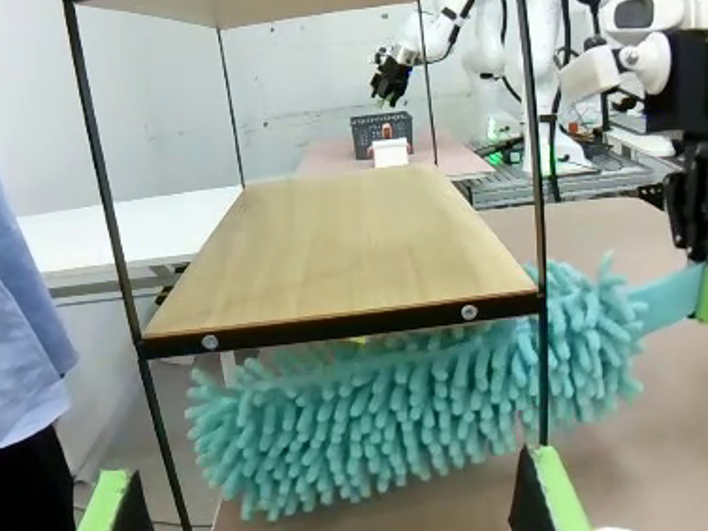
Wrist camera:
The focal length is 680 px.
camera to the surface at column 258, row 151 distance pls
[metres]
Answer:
Estimated at 3.61 m.
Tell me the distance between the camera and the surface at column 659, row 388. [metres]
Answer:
Estimated at 0.52 m.
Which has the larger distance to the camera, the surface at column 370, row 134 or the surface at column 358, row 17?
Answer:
The surface at column 358, row 17 is deeper.
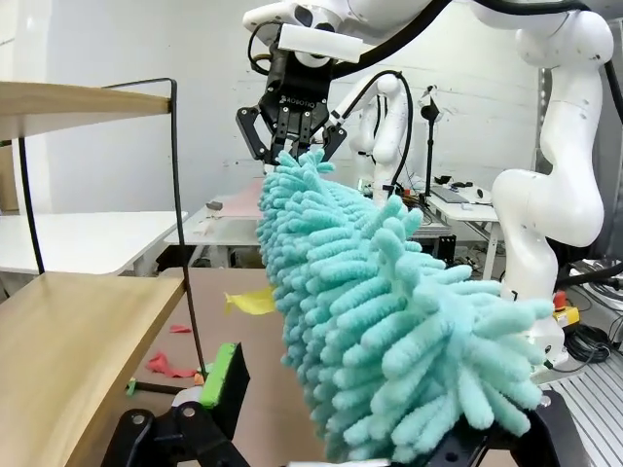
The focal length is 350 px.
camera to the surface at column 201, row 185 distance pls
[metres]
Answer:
Estimated at 3.21 m.
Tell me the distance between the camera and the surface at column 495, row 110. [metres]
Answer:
Estimated at 3.12 m.
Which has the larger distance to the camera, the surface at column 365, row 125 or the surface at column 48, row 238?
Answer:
The surface at column 365, row 125 is deeper.
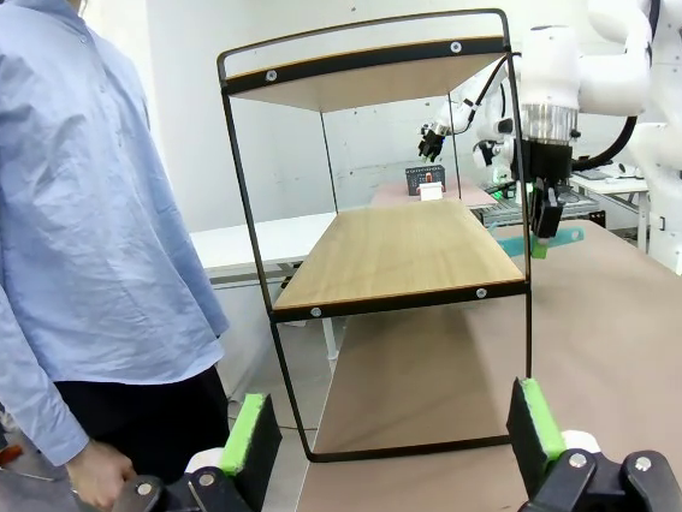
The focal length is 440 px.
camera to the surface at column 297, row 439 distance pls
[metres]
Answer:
Estimated at 1.68 m.
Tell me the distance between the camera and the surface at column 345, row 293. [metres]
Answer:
Estimated at 0.34 m.
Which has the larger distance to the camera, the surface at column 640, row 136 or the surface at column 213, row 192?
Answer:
The surface at column 213, row 192 is deeper.
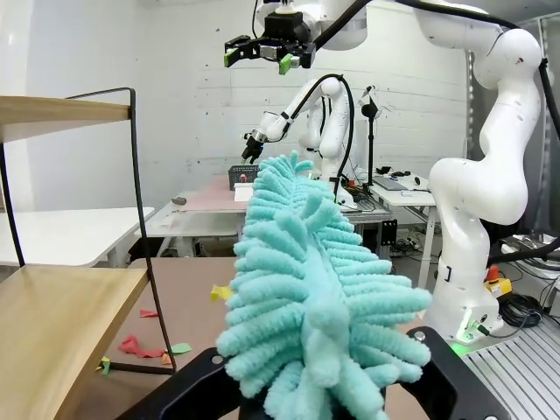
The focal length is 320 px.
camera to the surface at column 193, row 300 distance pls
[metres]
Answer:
Estimated at 0.57 m.
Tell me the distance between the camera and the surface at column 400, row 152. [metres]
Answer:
Estimated at 3.31 m.
